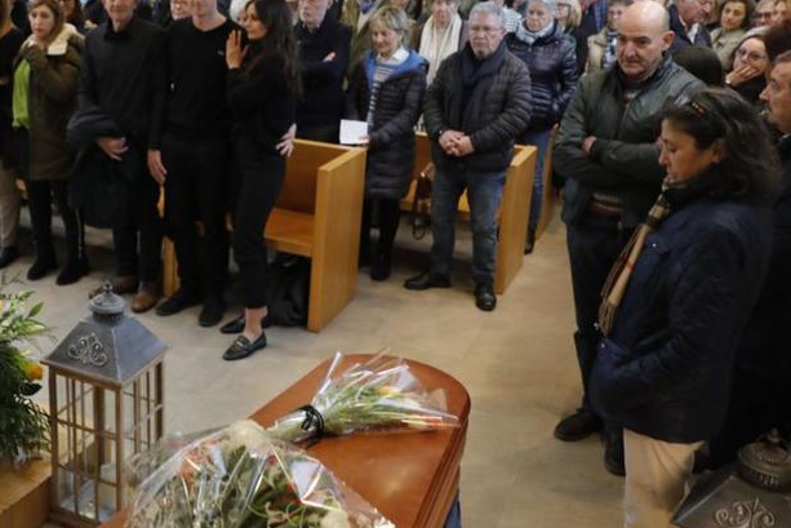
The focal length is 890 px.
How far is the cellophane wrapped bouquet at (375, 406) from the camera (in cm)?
184.2
